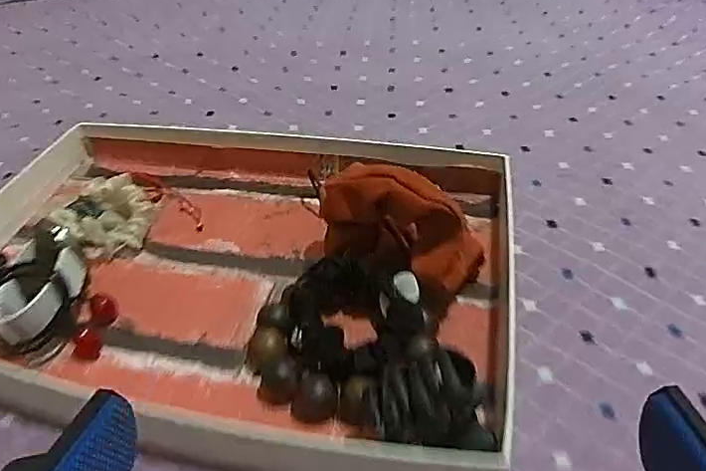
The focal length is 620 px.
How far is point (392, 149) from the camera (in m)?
0.418
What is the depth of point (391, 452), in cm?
21.7
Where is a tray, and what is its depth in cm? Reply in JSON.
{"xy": [191, 296], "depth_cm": 33.1}
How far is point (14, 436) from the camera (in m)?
0.242
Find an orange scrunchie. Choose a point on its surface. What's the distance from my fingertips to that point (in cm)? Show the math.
Where the fingertips would meet: pixel (385, 392), depth ≈ 12.9 cm
Orange scrunchie: pixel (373, 206), depth ≈ 30.5 cm
Ahead = object depth − fingertip depth = 30.5 − 12.9 = 17.6 cm
Right of the fingertips ≈ -0.4 cm
Down from the fingertips ≈ -4.5 cm
Total distance = √(ahead² + right² + down²) = √(17.6² + (-0.4)² + (-4.5)²) = 18.2 cm
